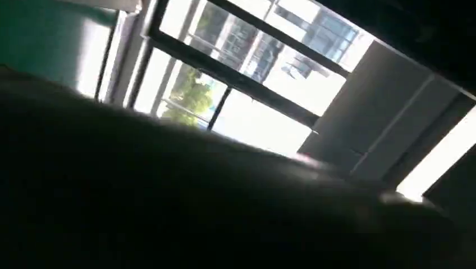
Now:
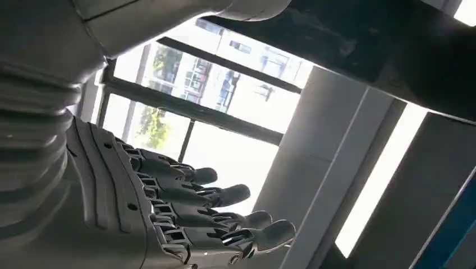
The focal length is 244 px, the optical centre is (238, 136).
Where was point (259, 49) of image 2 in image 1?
[309, 22]
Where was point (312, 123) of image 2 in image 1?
[352, 109]
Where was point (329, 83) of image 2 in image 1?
[382, 69]
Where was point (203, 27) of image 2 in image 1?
out of view
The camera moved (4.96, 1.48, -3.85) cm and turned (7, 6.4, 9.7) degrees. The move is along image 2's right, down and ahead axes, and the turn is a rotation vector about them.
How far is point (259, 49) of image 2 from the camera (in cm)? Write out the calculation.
In image 1: (309, 22)
Lens distortion: small
Without the rotation = (309, 22) rotated by (-7, -6.4, -9.7) degrees = (261, 51)
Disparity in x = 261 - 259 = 2 px, too small to triangulate
Depth by eye ≈ 279.6 cm
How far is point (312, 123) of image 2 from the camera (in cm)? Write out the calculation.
In image 1: (352, 109)
Lens distortion: small
Without the rotation = (352, 109) rotated by (-7, -6.4, -9.7) degrees = (316, 124)
Disparity in x = 316 - 312 = 4 px, too small to triangulate
Depth by eye ≈ 287.5 cm
